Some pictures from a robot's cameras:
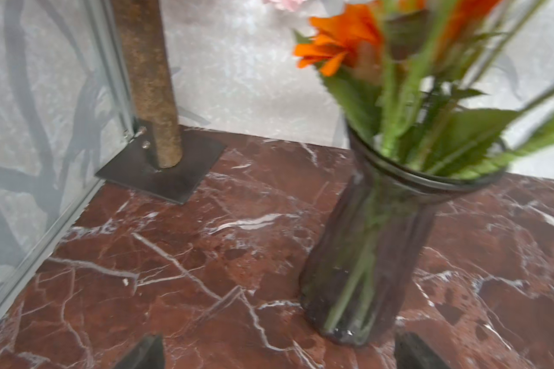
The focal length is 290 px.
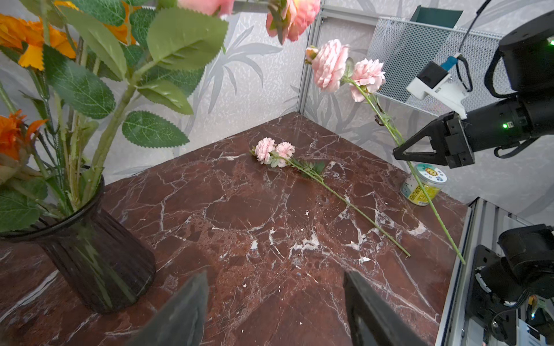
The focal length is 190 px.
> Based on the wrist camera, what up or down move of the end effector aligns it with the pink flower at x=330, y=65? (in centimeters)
Up 9.1 cm
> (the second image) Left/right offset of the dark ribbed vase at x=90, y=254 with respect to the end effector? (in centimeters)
Left 23.0 cm
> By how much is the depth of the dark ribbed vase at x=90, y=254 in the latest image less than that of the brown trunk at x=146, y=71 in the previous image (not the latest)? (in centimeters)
10.1 cm
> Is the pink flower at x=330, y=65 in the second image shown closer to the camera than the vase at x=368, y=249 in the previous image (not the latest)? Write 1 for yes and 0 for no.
0
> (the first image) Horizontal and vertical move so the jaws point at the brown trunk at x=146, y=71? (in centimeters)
Left 15.6 cm, up 4.6 cm
